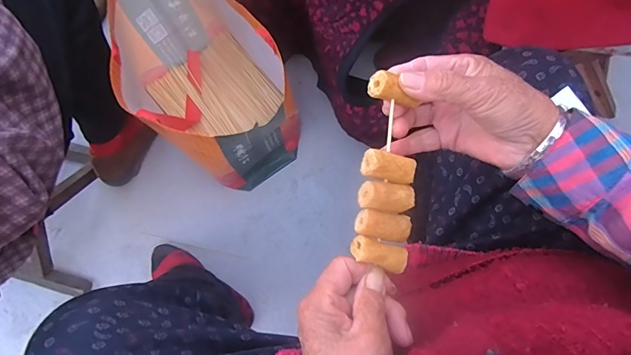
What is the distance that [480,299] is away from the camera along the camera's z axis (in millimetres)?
305

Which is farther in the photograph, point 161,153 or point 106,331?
point 161,153

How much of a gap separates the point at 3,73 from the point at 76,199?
0.479 m

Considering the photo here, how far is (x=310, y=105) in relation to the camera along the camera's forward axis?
86.2 centimetres

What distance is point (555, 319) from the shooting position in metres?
0.247

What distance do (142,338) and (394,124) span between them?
0.278m

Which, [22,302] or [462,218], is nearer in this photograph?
[462,218]

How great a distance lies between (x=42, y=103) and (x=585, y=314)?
52.1cm

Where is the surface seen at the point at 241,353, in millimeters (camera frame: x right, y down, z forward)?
(-69, 165, 380)

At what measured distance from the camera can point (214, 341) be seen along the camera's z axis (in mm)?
380

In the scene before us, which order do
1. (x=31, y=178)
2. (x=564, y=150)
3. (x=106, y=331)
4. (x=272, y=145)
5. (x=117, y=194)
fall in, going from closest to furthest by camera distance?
(x=564, y=150) → (x=106, y=331) → (x=31, y=178) → (x=272, y=145) → (x=117, y=194)

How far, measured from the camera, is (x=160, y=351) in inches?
14.02

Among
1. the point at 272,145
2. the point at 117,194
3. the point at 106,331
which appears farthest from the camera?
the point at 117,194

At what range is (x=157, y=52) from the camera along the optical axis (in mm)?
730

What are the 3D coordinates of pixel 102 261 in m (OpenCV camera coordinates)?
(-0.417, 0.166, 0.797)

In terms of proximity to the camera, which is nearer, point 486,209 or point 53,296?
point 486,209

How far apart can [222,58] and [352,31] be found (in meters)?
0.357

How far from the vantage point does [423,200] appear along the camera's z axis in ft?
1.623

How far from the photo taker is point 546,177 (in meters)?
0.286

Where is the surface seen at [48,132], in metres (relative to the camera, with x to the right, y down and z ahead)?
(-0.294, -0.050, 0.447)

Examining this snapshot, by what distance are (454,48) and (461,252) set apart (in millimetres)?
283

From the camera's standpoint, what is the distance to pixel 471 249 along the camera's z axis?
394mm

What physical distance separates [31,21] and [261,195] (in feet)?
1.539
